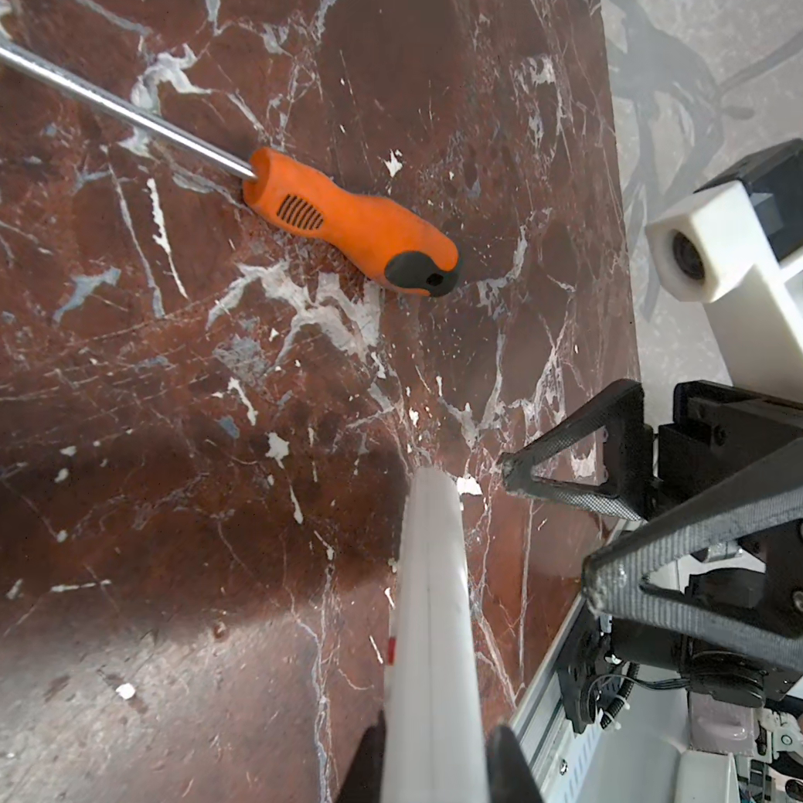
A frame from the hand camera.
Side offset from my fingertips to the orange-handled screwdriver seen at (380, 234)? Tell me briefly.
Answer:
Looks like 0.021 metres to the left.
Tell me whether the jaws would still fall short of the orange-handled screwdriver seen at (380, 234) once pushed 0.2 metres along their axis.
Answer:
no
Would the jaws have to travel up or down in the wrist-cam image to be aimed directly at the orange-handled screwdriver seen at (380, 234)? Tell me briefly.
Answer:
Should be up.
